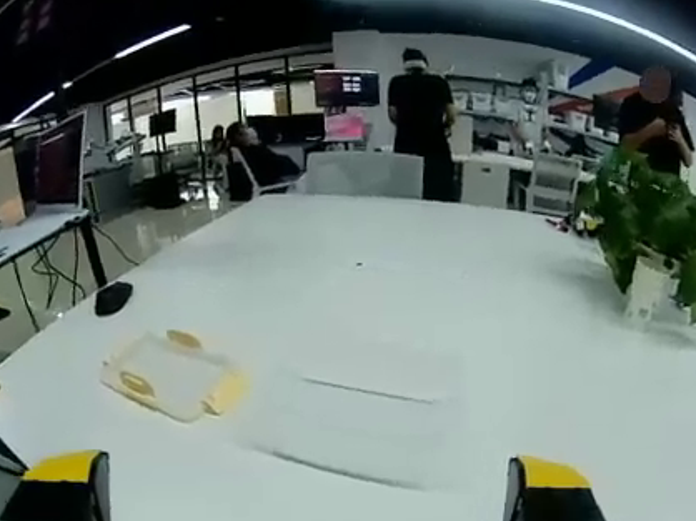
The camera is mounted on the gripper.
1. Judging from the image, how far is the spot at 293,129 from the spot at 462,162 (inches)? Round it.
113
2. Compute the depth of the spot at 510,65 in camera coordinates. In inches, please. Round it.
158
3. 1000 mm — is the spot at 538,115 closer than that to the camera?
No.
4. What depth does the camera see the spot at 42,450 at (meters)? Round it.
0.24
